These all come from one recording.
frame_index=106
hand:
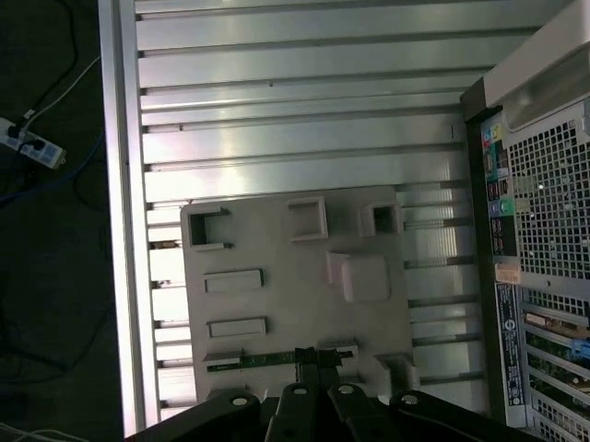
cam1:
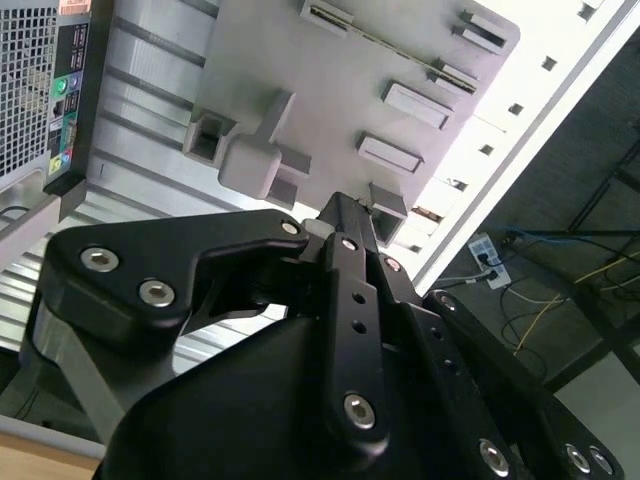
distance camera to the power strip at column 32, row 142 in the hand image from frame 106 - 1141 millimetres
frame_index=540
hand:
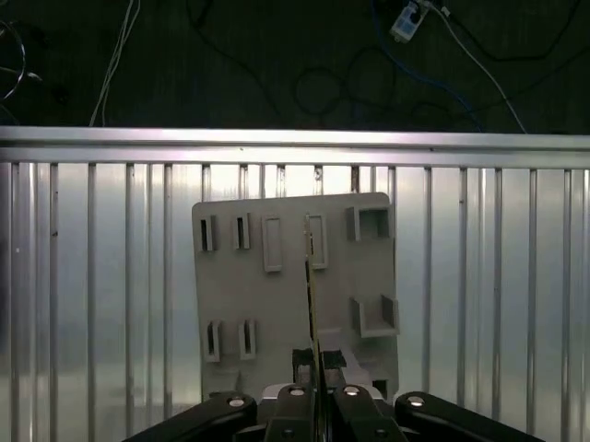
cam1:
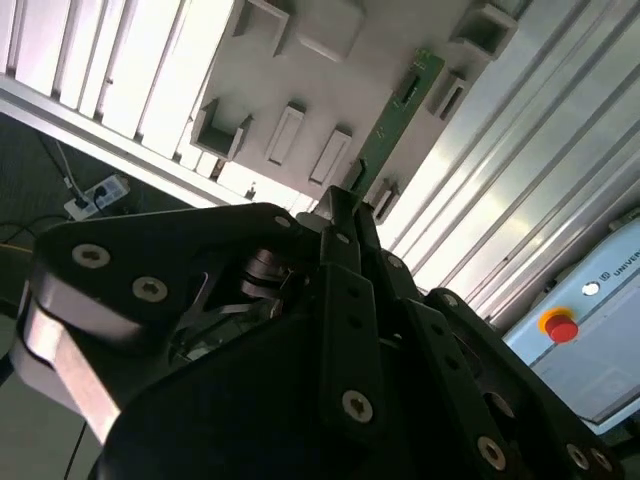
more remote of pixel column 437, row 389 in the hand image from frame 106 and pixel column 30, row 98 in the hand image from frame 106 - pixel column 30, row 98 in the hand image from frame 106
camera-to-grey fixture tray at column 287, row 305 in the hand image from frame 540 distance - 381 millimetres
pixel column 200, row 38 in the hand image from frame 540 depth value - 1200 millimetres
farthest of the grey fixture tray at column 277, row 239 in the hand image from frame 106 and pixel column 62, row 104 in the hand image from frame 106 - pixel column 62, row 104 in the hand image from frame 106
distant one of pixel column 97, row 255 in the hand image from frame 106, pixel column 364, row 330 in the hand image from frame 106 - pixel column 97, row 255 in the hand image from frame 106
